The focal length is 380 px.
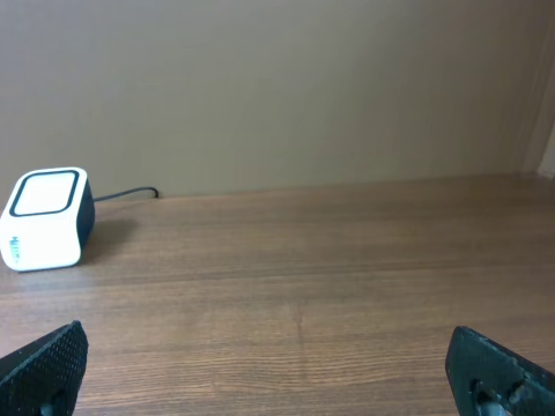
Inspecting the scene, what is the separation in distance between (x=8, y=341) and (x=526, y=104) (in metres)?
0.77

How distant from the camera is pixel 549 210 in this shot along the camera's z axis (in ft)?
1.78

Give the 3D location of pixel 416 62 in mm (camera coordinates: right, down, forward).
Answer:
(209, -219, 567)

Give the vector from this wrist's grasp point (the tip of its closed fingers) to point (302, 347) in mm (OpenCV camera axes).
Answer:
(24, 87, 234)

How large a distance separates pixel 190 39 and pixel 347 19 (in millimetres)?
223

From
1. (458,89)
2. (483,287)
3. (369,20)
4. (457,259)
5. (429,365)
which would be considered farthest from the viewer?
(458,89)

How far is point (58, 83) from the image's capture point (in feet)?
1.73

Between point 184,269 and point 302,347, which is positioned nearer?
point 302,347

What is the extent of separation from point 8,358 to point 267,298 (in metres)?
0.33

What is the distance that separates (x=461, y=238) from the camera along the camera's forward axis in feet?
1.58

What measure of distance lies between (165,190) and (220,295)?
286 millimetres

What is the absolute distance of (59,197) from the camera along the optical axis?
455mm

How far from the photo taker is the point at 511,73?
0.59 metres

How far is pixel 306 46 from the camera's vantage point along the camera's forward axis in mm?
540

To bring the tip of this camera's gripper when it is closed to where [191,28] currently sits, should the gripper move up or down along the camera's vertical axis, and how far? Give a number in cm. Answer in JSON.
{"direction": "up", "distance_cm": 28.3}

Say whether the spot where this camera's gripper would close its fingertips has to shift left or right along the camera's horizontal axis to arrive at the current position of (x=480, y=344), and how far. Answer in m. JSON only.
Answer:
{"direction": "right", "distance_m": 0.047}

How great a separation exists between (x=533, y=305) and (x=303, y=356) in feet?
0.77

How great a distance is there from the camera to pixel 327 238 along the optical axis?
0.49 m

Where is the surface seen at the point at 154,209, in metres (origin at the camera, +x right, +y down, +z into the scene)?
(-0.192, 0.003, 0.579)

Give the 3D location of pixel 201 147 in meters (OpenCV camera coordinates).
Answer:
(-0.120, -0.096, 0.592)

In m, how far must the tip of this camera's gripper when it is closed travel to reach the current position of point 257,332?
0.27

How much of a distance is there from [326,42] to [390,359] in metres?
0.43

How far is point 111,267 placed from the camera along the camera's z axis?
1.457 ft

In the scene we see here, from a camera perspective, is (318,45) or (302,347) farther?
(318,45)

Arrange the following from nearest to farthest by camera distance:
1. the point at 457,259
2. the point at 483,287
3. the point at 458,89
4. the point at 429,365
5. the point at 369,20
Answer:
the point at 429,365 → the point at 483,287 → the point at 457,259 → the point at 369,20 → the point at 458,89

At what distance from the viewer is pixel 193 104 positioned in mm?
560

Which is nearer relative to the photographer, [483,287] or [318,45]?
[483,287]
